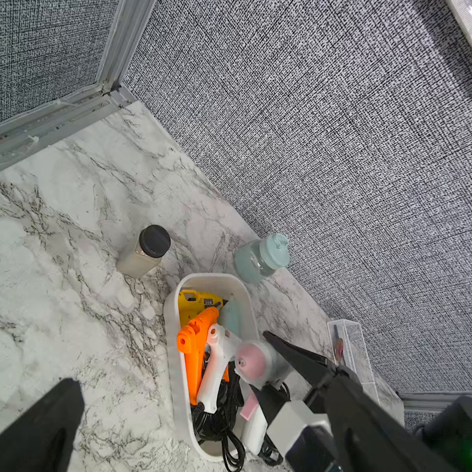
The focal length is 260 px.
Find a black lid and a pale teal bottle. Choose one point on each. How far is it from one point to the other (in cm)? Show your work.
Black lid: pixel (153, 236), depth ~ 36.6 cm
Pale teal bottle: pixel (261, 256), depth ~ 52.6 cm
Offset across the image ~ 18.9 cm
Depth offset = 52.6 - 36.6 = 16.0 cm
Straight-line distance = sqrt(offset across the image**2 + depth offset**2) = sqrt(18.9**2 + 16.0**2) = 24.8 cm
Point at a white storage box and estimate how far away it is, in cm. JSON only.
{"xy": [222, 284], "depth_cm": 48.6}
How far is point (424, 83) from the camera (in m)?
0.42
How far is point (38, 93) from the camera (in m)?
0.47
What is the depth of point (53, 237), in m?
0.39
